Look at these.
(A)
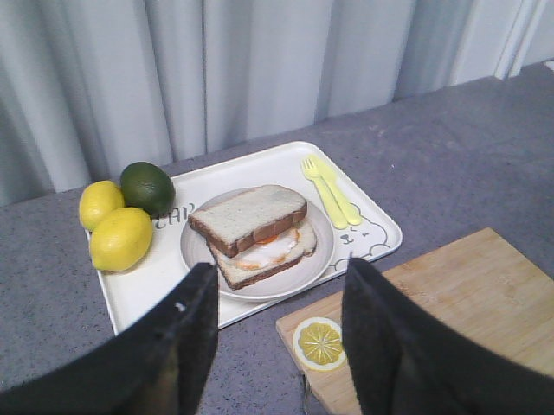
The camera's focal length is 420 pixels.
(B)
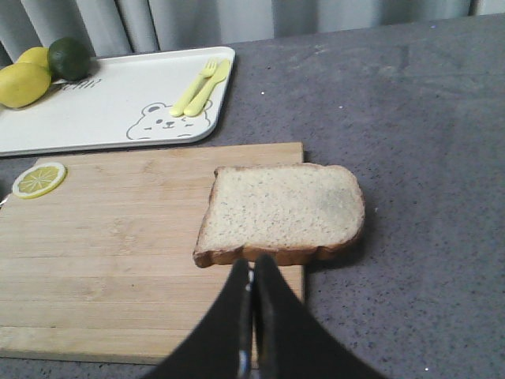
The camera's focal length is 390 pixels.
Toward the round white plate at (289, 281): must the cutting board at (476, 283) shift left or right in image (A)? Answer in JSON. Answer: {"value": "left"}
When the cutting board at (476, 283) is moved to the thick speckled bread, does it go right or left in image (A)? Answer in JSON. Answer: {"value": "left"}
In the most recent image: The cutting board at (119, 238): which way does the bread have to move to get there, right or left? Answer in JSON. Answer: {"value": "left"}
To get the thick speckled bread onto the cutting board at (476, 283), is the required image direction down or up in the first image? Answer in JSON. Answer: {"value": "down"}
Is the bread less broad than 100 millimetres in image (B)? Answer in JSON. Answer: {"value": false}
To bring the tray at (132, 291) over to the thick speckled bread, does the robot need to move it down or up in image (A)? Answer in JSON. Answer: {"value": "up"}
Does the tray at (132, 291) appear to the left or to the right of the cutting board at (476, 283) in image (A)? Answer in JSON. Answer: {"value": "left"}
